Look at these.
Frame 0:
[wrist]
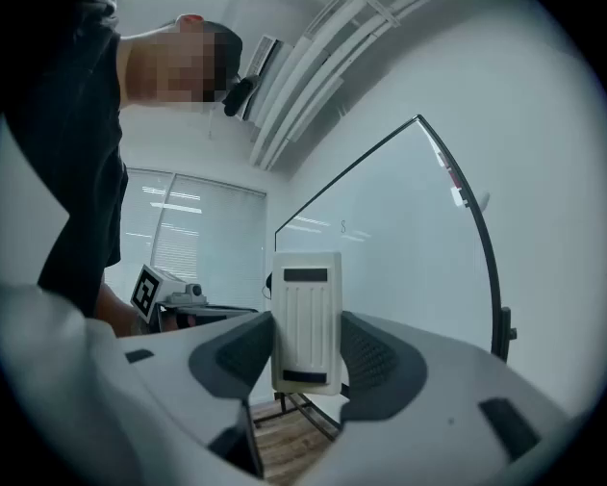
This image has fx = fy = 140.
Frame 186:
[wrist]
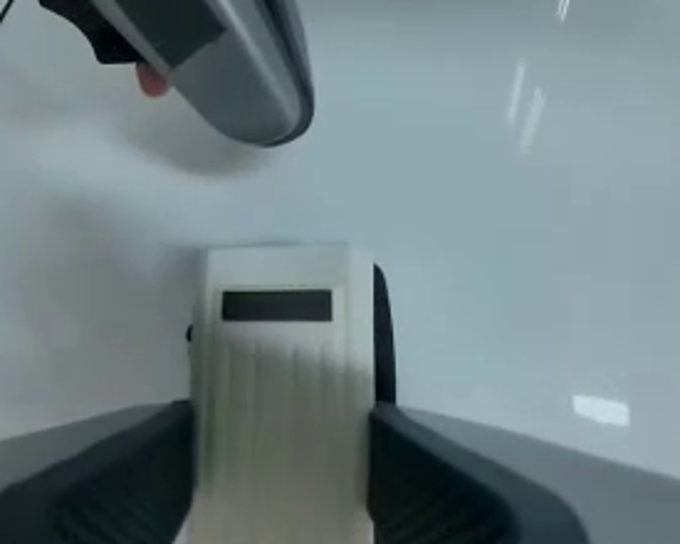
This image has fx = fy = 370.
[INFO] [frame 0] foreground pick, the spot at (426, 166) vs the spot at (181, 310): spot at (181, 310)
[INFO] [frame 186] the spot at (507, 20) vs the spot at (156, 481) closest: spot at (156, 481)
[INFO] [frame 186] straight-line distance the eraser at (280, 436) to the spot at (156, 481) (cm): 3.2
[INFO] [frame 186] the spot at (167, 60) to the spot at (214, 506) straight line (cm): 11.8
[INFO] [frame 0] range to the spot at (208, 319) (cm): 14.7
